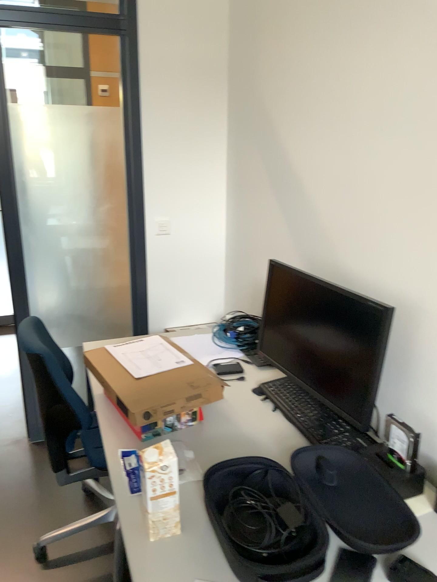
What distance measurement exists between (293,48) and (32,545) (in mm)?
2202

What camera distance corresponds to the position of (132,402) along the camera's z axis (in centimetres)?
137

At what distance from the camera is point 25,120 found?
7.35ft

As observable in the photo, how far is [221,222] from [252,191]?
0.41 metres

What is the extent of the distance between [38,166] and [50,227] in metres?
0.30

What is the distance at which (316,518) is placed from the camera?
1040 millimetres

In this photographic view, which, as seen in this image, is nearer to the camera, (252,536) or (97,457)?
(252,536)

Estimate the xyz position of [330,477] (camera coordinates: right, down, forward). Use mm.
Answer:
(284, 487, 1220)

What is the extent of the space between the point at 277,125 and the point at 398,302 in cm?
95

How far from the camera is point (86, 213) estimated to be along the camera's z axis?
8.08ft

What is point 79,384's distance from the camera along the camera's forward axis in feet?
6.86

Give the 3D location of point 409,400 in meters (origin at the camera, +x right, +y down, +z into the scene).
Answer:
(0.54, 0.32, 1.35)

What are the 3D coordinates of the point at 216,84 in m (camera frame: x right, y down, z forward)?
(-0.01, -0.99, 2.39)

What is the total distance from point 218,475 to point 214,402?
448mm

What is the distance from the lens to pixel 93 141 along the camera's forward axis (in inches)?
93.8

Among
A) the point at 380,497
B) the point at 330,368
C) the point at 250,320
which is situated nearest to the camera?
the point at 380,497

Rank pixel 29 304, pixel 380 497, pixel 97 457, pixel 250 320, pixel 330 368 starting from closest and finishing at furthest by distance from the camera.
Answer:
1. pixel 380 497
2. pixel 330 368
3. pixel 97 457
4. pixel 250 320
5. pixel 29 304

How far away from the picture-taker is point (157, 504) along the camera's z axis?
1.07 m

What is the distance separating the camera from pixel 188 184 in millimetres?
2484

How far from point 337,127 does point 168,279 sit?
132cm

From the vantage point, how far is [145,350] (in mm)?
1693

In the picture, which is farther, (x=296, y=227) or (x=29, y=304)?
(x=29, y=304)
